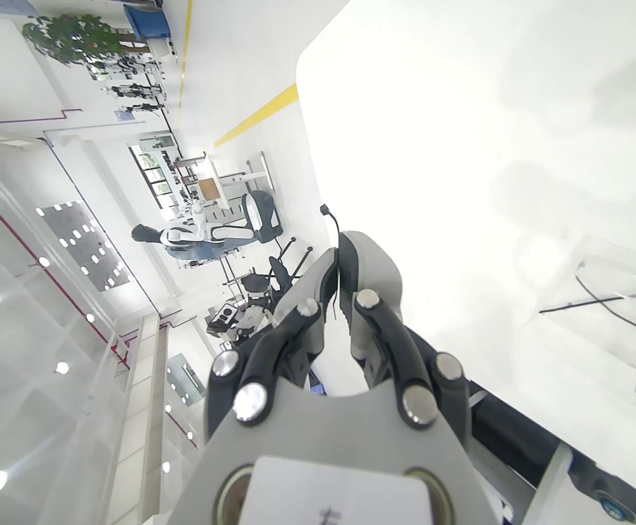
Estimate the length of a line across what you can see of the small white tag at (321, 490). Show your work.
Physical span ≈ 3.5 cm
Opposite edges: (248, 490), (427, 490)
Apparent span = 427 - 248 = 179 px
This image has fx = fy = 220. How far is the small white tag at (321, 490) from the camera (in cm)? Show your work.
Distance = focal length · physical span / apparent span = 220 · 3.5 / 179 = 4.3 cm
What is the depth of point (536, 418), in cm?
30.7
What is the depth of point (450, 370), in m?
0.07
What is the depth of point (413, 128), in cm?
29.7
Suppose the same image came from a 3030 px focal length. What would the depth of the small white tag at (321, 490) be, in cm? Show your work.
Distance = focal length · physical span / apparent span = 3030 · 3.5 / 179 = 59.2 cm
